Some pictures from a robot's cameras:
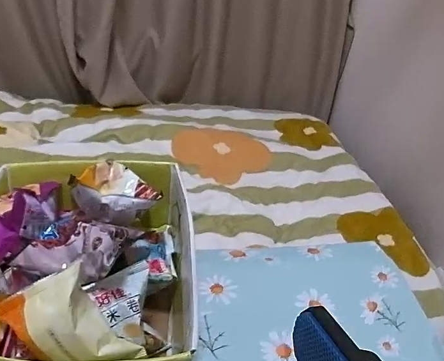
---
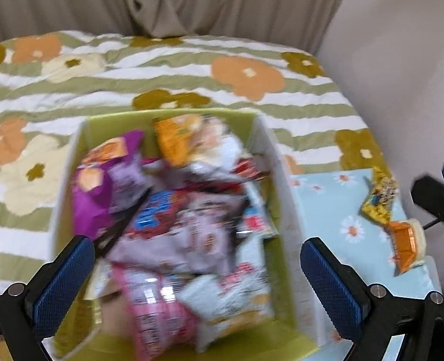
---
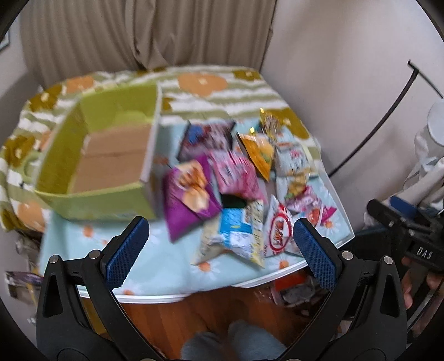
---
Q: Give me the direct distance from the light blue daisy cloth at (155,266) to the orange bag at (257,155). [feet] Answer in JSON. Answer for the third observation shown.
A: {"answer_ft": 1.0}
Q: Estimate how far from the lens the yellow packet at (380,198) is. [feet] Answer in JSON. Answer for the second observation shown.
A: {"answer_ft": 1.4}
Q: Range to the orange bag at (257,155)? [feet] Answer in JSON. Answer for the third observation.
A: {"answer_ft": 1.2}
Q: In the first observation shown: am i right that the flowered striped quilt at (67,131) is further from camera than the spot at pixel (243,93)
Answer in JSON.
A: {"answer": false}
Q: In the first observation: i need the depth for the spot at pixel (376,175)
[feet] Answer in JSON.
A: {"answer_ft": 4.6}
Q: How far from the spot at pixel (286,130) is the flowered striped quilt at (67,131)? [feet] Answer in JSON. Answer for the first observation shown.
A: {"answer_ft": 2.6}
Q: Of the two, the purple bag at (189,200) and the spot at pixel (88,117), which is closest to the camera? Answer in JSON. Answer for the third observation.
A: {"answer": "purple bag at (189,200)"}
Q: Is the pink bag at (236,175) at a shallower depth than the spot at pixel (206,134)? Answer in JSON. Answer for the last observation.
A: {"answer": true}
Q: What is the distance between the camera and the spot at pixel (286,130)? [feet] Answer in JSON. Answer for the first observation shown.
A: {"answer_ft": 4.9}
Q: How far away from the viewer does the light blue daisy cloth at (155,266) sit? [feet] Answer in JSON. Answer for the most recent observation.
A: {"answer_ft": 0.9}
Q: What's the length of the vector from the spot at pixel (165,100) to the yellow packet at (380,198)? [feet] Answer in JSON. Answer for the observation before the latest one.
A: {"answer_ft": 2.3}
